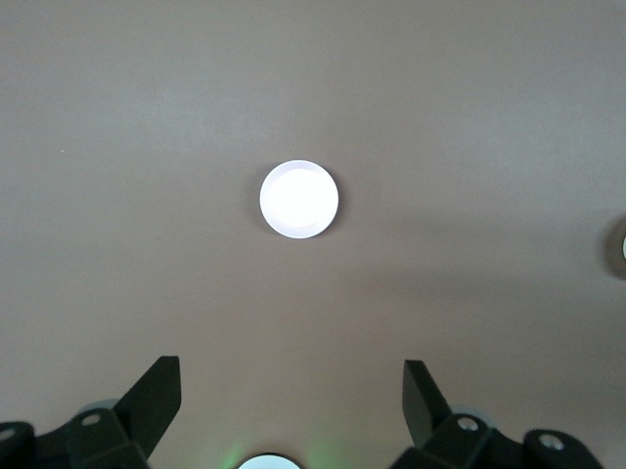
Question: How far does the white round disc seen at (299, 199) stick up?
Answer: 1.9 cm

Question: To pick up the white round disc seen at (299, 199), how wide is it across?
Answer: 12.4 cm

